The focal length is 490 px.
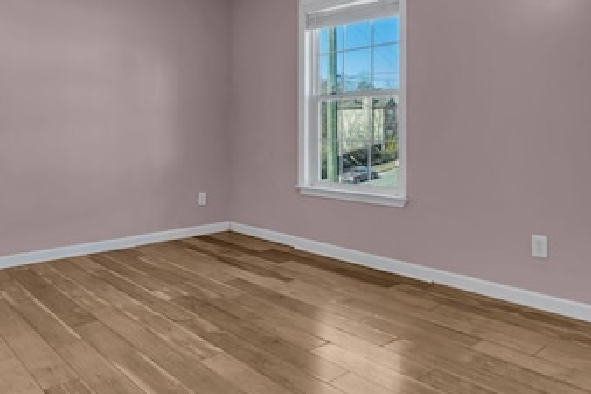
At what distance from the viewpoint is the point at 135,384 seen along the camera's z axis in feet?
6.72

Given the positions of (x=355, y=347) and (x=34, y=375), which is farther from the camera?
(x=355, y=347)

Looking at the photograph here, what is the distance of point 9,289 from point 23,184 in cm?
85

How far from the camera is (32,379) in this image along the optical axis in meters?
2.02

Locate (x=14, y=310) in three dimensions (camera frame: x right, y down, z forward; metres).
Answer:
(-1.60, 0.64, 2.69)

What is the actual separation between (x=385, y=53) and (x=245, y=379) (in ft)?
8.46

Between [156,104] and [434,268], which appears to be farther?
[156,104]

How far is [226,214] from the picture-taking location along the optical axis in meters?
4.98

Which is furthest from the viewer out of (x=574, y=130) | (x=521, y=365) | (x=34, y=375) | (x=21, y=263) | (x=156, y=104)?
(x=156, y=104)

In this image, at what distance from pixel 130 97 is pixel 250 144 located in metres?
1.25

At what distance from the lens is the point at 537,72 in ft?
9.69

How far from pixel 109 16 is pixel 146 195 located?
1575 millimetres

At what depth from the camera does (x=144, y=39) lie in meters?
4.07

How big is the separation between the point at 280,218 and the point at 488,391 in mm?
2563

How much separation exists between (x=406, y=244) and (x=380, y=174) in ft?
1.84

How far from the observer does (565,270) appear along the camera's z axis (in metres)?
3.00

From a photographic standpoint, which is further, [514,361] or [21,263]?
[21,263]

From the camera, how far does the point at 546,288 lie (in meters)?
3.08

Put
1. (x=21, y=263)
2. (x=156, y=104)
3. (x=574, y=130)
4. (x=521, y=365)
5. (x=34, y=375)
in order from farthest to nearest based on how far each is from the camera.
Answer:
1. (x=156, y=104)
2. (x=21, y=263)
3. (x=574, y=130)
4. (x=521, y=365)
5. (x=34, y=375)

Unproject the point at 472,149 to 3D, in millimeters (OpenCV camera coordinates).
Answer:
(1083, -319, 3269)

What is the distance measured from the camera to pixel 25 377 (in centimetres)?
203

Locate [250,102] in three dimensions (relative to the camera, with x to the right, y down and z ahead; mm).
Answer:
(-448, -924, 4670)

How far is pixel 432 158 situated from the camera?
3.46 metres
